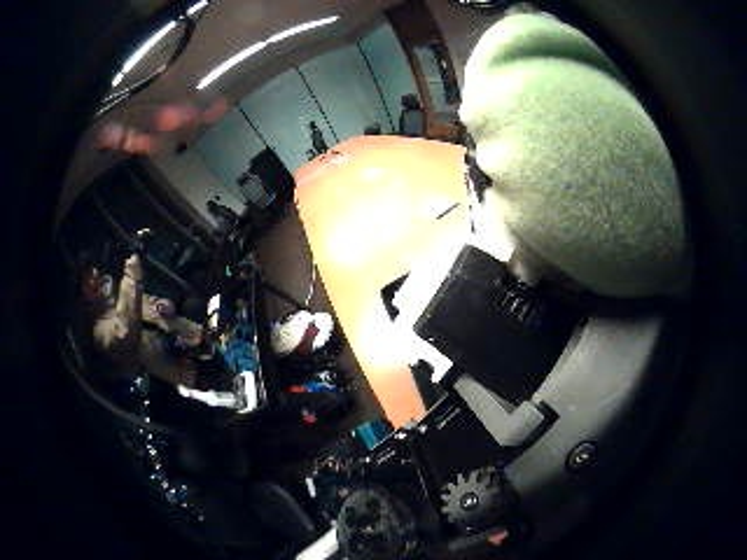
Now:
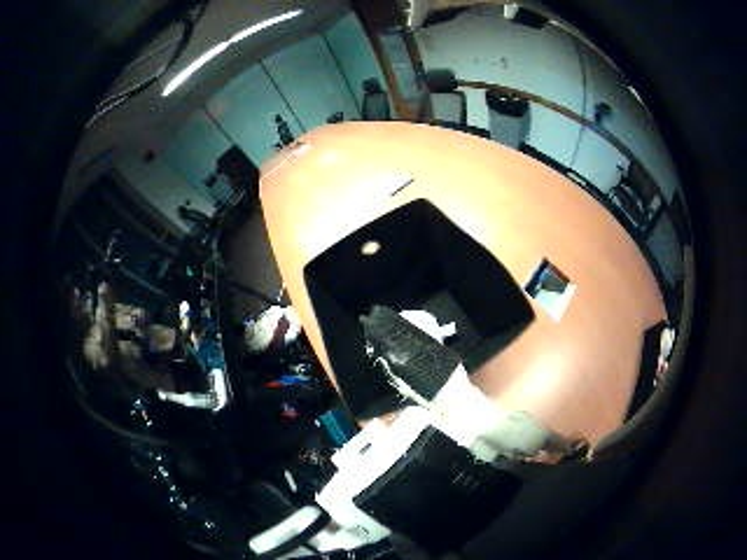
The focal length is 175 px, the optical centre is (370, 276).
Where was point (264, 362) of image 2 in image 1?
[288, 366]
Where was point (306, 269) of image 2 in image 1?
[382, 291]
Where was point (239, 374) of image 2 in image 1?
[274, 379]
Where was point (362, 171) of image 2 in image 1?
[406, 190]
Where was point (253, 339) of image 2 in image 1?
[279, 342]
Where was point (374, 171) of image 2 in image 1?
[418, 191]
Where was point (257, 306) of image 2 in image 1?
[282, 308]
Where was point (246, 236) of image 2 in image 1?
[274, 238]
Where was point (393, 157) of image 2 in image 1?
[435, 178]
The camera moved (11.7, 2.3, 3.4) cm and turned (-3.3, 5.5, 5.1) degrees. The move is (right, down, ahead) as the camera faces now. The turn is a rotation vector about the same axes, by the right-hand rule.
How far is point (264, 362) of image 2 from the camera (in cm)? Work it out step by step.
In image 1: (288, 366)
Lens distortion: too large to triangulate
Estimated depth ≈ 111.0 cm
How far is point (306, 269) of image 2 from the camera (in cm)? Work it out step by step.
In image 1: (382, 291)
Lens distortion: small
Without the rotation = (382, 291) rotated by (3.3, -5.5, -5.1) degrees = (366, 280)
Parallax in x = 366 - 306 = 60 px
Pixels from centre = 366 - 370 = -4 px
Depth = (focal length * move right - pixels from centre * move ahead) / parallax = (175 * 11.7 - (-4) * 3.4) / 60 = (2047.5 - (-13.6)) / 60 = 2061.1 / 60 = 34.4 cm
